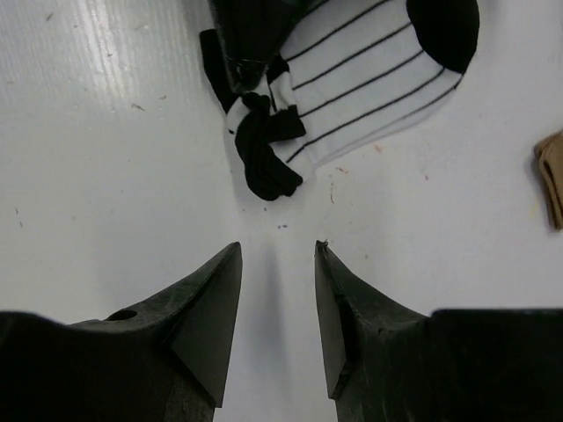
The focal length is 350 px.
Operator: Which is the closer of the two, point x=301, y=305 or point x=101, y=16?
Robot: Point x=101, y=16
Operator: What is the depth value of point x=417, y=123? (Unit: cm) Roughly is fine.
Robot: 22 centimeters
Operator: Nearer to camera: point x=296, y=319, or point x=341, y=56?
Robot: Point x=341, y=56
